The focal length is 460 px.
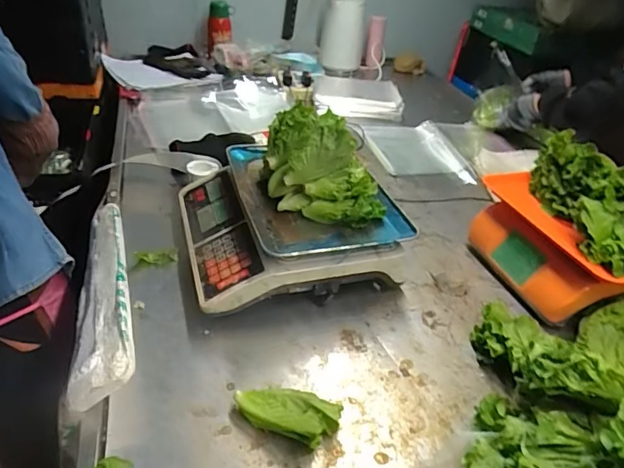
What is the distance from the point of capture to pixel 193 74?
4.565ft

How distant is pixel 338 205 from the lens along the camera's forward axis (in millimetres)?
674

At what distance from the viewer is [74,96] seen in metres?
1.210

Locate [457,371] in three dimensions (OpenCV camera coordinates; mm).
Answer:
(197, 186, 619)

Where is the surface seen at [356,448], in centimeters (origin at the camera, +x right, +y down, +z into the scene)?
(5.0, 24.3, 51.8)

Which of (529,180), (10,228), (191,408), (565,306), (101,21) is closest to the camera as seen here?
(191,408)

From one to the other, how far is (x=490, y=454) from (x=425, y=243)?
0.440 m

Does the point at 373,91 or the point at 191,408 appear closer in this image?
the point at 191,408

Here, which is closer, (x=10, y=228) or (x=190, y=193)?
(x=10, y=228)

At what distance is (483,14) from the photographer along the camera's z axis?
1698 millimetres

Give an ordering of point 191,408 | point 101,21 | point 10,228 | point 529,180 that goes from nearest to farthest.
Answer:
point 191,408, point 10,228, point 529,180, point 101,21

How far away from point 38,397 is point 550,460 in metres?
0.698

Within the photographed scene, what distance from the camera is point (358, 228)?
0.694 m

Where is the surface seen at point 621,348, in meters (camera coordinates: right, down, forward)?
(0.419, 0.155, 0.621)

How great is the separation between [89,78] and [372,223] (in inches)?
36.02

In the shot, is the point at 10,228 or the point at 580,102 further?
the point at 580,102

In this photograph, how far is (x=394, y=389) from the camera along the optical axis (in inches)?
23.03

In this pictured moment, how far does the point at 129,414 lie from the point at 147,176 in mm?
550

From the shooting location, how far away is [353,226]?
2.263ft

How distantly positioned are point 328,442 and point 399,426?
89 mm

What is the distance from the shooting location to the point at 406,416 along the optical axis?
0.554 meters

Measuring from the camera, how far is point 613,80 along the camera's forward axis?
947mm

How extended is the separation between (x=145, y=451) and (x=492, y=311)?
467 mm
